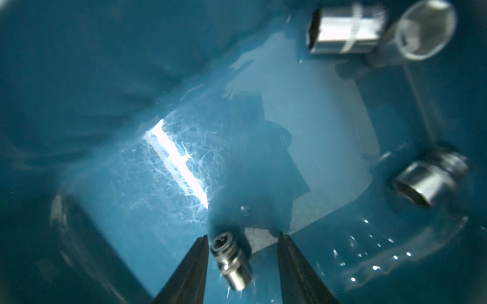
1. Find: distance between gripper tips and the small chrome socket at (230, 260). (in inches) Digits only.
0.4
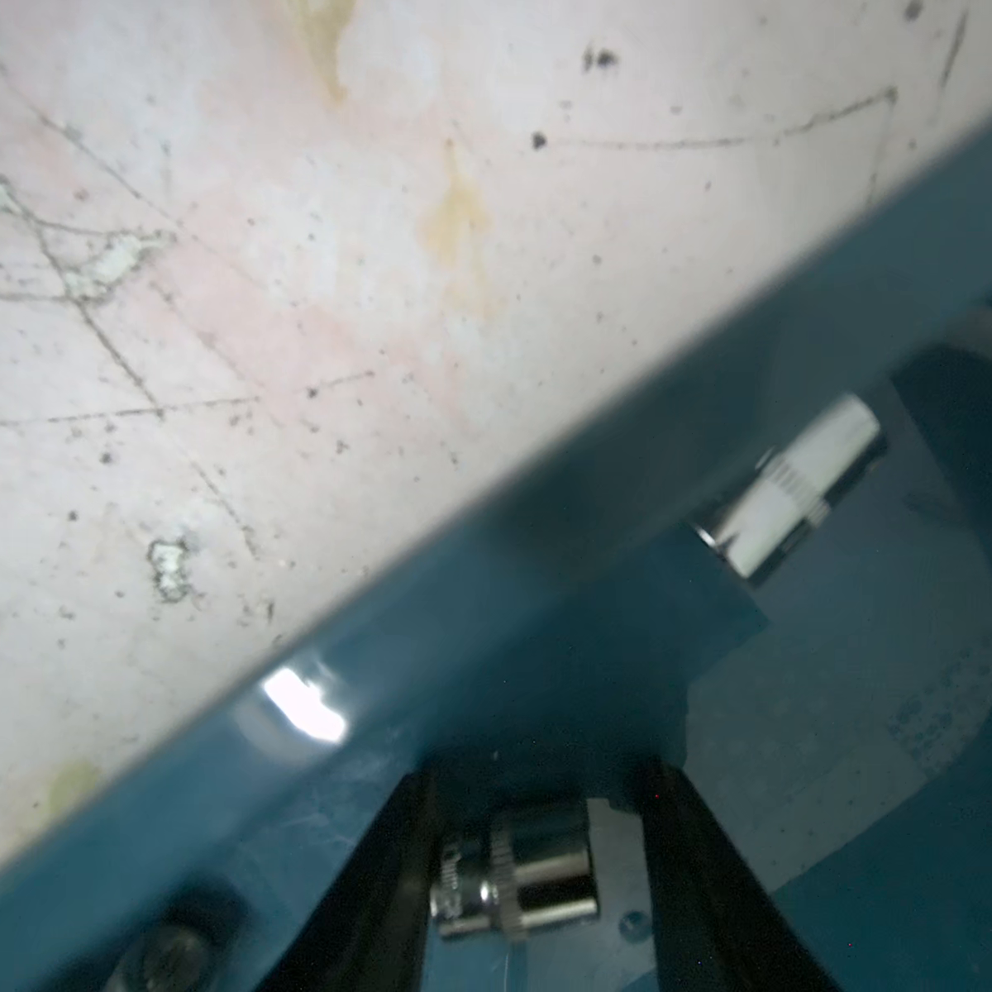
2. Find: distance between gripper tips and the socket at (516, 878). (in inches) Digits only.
0.4
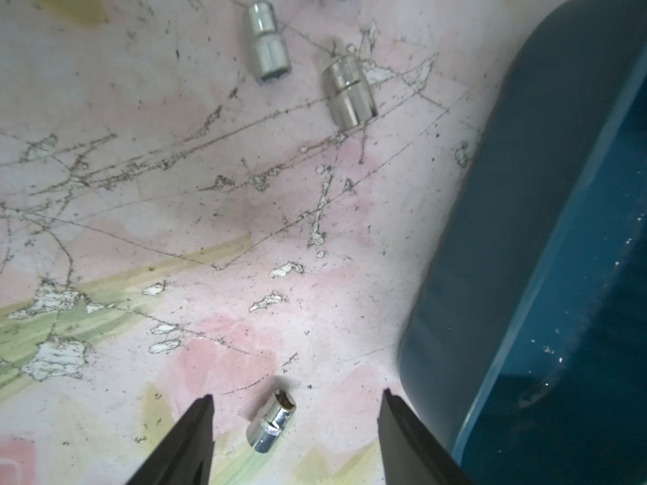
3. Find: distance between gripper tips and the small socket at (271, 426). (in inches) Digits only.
3.2
